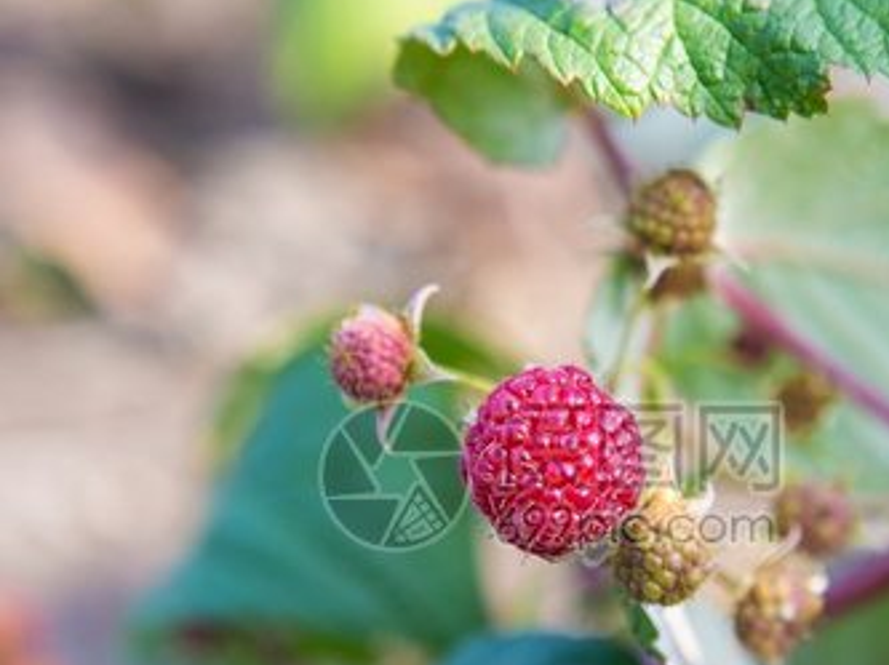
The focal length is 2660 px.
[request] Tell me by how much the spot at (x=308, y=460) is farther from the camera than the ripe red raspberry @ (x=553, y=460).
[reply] 0.101 meters.
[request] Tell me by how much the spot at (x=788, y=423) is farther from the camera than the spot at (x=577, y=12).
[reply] 0.038 meters.
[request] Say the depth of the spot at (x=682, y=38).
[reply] 0.231 meters.
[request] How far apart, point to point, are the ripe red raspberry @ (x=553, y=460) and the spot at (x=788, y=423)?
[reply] 0.060 meters.
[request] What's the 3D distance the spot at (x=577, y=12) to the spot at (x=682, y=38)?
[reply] 0.009 meters.
